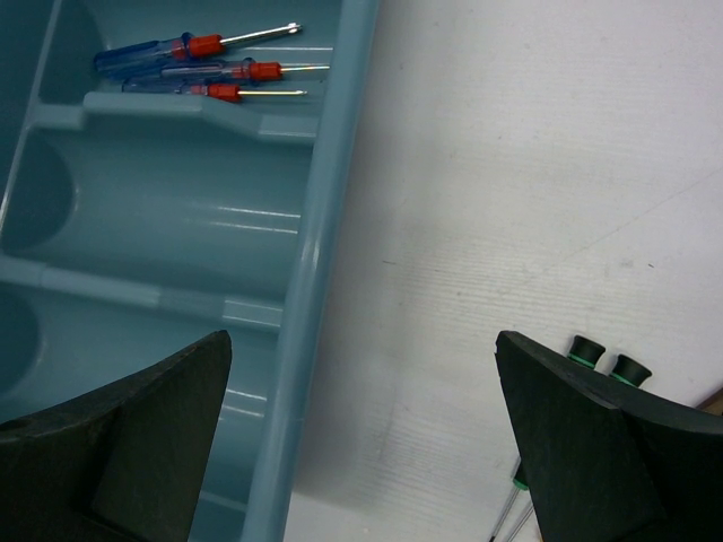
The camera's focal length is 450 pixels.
Check which of the point at [687, 401] and the point at [199, 242] is farther from the camera.
The farther one is the point at [199, 242].
Check which of the point at [225, 255] and the point at [629, 337] is farther from the camera.
The farther one is the point at [225, 255].
Check which of the point at [146, 492] and the point at [236, 346] is farther from the camera.
The farther one is the point at [236, 346].
What distance separates the point at [9, 160] from the camera? Round it.
33 cm or so.
How far does the point at [236, 346] sit from the point at [9, 160]? Round it.
Looks like 22 cm.
Estimate the distance that separates the point at [629, 337] and the point at [199, 242]. Round it.
Straight line: 30 cm.
Using depth, how far is the point at [146, 492] from the point at [687, 401]? Round it.
About 28 cm.
